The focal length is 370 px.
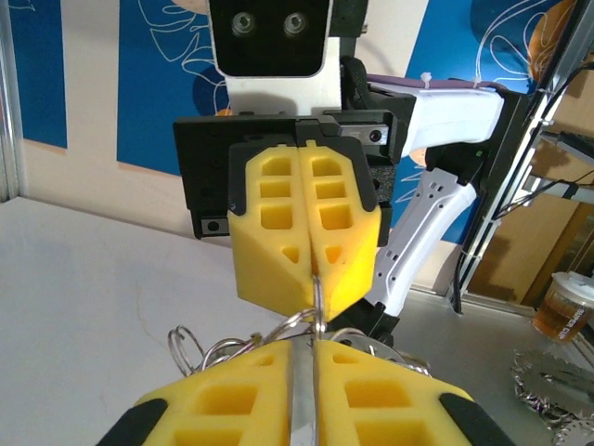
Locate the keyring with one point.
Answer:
[318, 299]

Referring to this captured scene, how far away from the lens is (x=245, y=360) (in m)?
0.079

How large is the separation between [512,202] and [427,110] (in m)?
0.493

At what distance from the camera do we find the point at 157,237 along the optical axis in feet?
2.577

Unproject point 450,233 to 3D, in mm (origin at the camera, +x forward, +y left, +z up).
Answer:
(778, -327, -24)

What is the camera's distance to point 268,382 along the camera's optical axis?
7.0 cm

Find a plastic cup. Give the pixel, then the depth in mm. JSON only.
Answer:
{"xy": [566, 305], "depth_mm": 724}

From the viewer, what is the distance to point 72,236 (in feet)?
2.358

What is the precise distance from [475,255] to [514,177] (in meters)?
0.179

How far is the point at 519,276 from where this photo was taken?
3.340 ft

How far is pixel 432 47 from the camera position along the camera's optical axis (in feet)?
2.108

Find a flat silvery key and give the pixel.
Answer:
(304, 401)

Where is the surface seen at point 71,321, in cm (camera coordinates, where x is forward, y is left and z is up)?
(53.2, 33.3, -14.5)

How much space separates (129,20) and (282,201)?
734 millimetres

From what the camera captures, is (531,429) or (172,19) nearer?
(531,429)

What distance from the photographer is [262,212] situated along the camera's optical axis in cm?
11.9

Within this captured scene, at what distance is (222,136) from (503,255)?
40.86 inches

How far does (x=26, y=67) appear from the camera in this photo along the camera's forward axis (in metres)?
0.727

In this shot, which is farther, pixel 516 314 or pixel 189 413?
pixel 516 314

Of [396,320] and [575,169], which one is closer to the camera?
[396,320]
